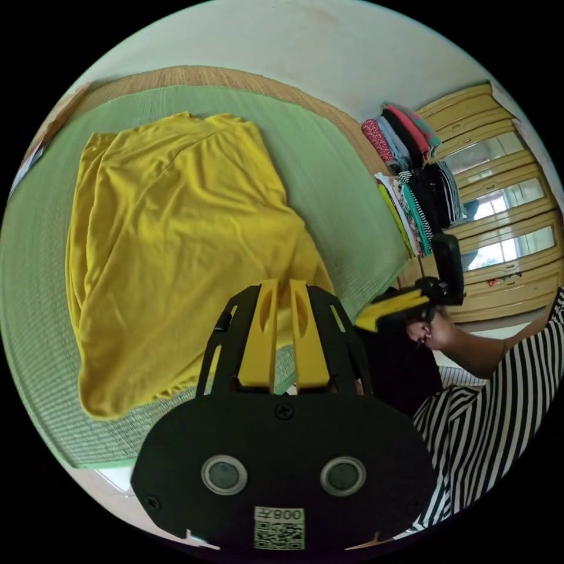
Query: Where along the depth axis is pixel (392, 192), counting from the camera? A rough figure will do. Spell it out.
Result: Six hundred twenty-five millimetres
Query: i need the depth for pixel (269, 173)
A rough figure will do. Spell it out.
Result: Two hundred seventy-eight millimetres
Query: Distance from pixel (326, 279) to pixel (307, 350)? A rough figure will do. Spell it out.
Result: Two hundred thirty-six millimetres
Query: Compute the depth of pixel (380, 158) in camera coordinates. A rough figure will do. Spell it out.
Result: Eight hundred three millimetres
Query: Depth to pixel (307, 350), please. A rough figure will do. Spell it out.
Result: Seventy-five millimetres
